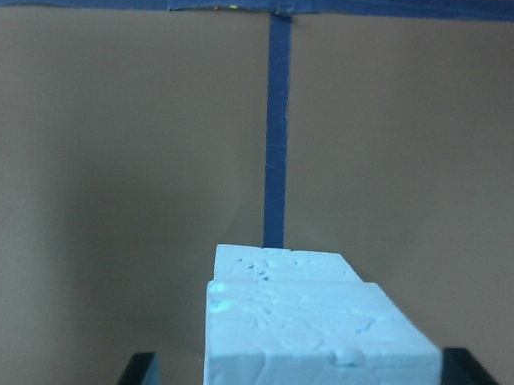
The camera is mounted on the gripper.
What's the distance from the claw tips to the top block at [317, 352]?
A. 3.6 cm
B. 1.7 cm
A
